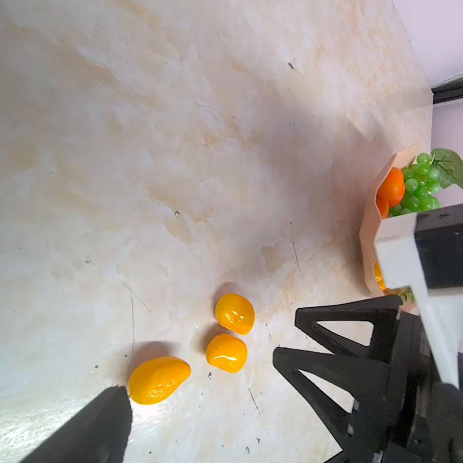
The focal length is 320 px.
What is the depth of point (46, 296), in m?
0.17
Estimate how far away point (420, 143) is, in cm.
71.8
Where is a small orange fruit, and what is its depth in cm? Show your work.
Location: (226, 353)
Endpoints: (208, 344), (246, 361)
Apparent span = √((246 − 208)² + (361 − 344)²) = 42 px
True span ≈ 3.4 cm
Depth = focal length × true span ÷ apparent span = 320 × 3.4 ÷ 42 = 25.9 cm
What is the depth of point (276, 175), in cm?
31.8
